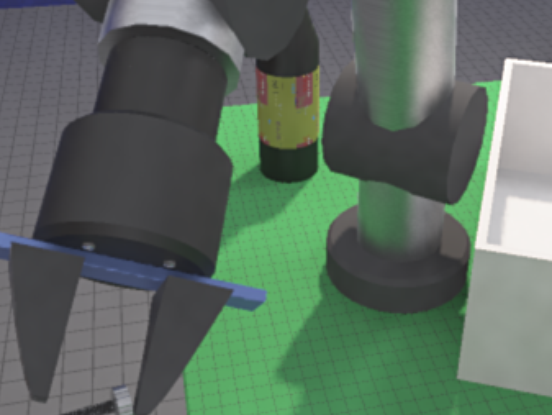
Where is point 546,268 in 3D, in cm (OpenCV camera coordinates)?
(17.3, 3.9, 51.0)

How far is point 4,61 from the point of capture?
8.997ft

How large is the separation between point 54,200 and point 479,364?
34.7 cm

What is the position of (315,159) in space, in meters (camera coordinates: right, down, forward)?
(0.039, -0.047, 0.804)

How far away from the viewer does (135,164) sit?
0.341 metres

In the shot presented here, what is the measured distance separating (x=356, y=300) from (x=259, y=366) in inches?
3.85

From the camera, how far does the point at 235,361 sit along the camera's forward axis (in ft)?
1.998

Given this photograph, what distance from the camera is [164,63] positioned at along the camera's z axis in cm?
37.2

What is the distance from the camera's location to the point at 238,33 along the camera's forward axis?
0.397m

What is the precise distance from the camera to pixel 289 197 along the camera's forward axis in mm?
782

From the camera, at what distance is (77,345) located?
1653 millimetres

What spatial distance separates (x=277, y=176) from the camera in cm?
80.0
